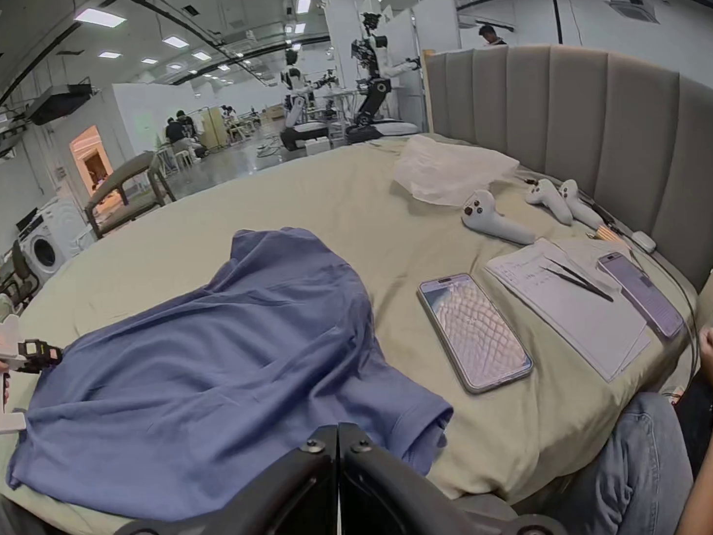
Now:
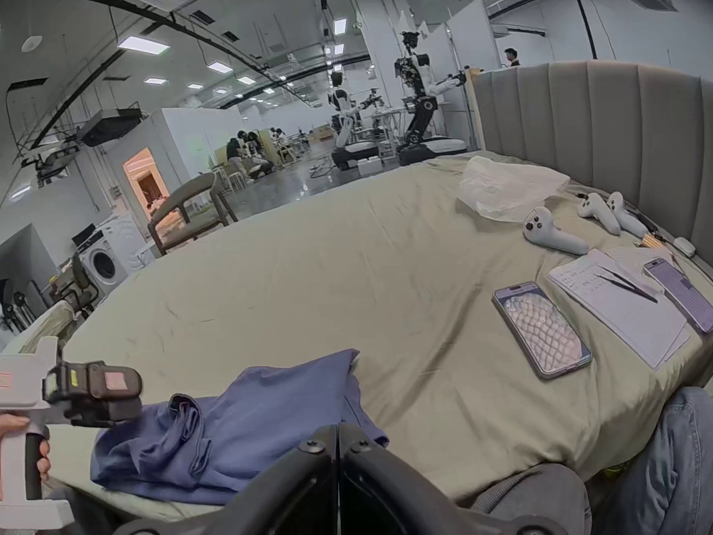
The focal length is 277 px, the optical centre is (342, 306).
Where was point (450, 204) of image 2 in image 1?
[385, 185]
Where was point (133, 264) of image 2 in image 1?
[72, 250]
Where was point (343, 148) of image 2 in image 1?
[292, 128]
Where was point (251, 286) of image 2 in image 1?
[165, 276]
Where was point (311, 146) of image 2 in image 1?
[262, 125]
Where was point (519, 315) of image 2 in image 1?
[447, 312]
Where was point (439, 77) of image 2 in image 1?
[397, 60]
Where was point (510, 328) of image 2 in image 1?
[435, 329]
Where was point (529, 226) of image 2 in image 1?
[468, 210]
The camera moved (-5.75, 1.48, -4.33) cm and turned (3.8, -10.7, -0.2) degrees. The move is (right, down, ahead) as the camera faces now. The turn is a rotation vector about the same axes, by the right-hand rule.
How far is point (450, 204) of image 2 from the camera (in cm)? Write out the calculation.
In image 1: (385, 185)
Lens distortion: too large to triangulate
Depth ~ 62.7 cm
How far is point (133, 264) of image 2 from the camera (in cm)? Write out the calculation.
In image 1: (72, 250)
Lens distortion: too large to triangulate
Depth ~ 257.3 cm
